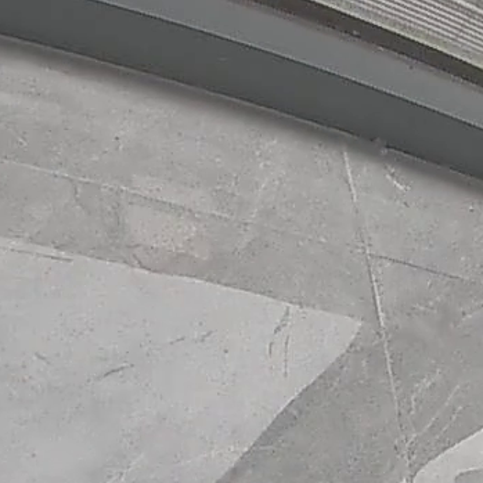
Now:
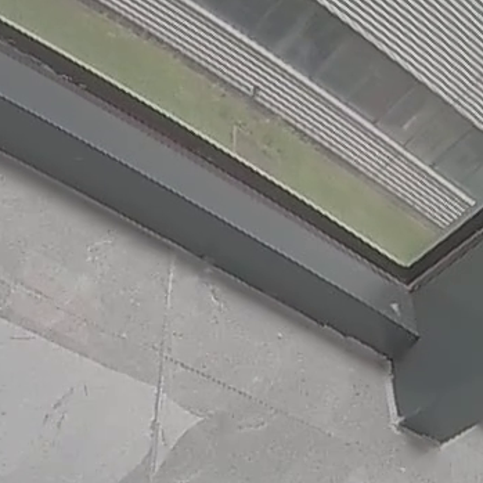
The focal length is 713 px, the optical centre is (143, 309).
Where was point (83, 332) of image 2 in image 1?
[280, 245]
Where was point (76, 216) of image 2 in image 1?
[234, 122]
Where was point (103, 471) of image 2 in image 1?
[343, 391]
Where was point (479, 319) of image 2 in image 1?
out of view
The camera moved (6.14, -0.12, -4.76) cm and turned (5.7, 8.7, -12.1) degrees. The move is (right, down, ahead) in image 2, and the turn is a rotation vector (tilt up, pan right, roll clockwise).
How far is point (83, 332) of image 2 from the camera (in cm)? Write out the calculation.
Match in image 1: (280, 245)
Lens distortion: small
With the camera's turn undone = (280, 245) rotated by (-5.7, -8.7, 12.1) degrees = (173, 334)
Parallax in x = 173 - 83 = 90 px
Pixels from centre = 173 - 143 = 30 px
Depth = (focal length * move right - pixels from centre * move ahead) / parallax = (713 * 6.14 - 30 * (-4.76)) / 90 = (4377.82 - (-142.8)) / 90 = 4520.62 / 90 = 50.2 cm
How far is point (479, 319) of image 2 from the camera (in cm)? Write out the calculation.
Match in image 1: out of view, so can't triangulate
Depth by eye ≈ 59.9 cm
